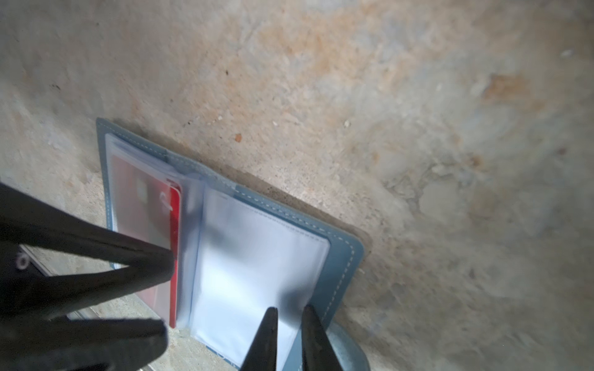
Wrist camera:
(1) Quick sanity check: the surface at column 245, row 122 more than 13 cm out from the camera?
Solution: no
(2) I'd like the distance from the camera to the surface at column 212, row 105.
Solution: 9.4 cm
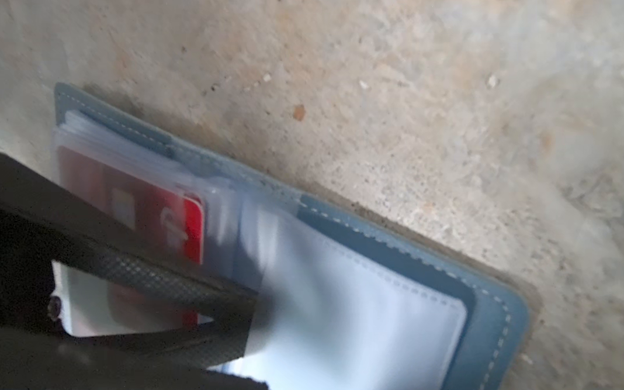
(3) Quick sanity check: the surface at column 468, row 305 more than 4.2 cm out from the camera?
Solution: yes
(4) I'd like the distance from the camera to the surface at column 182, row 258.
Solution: 10.7 cm
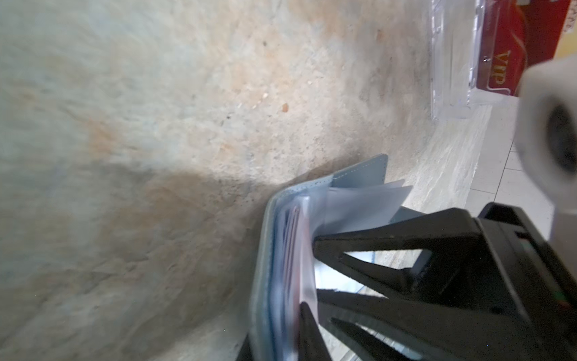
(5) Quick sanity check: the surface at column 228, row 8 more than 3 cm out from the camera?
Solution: yes
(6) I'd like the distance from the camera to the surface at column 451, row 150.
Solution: 34.0 cm
